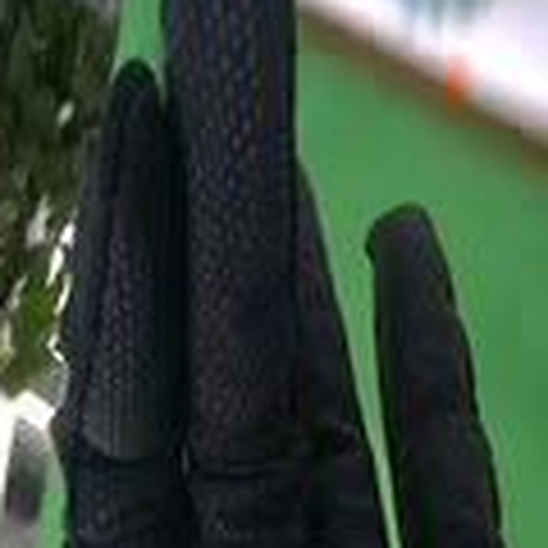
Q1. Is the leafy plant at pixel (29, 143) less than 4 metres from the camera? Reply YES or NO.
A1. YES

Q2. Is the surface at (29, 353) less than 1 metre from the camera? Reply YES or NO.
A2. NO

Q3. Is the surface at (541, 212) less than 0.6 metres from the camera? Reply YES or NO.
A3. NO

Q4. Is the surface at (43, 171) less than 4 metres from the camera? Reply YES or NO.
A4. YES

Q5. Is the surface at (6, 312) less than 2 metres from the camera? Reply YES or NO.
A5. NO

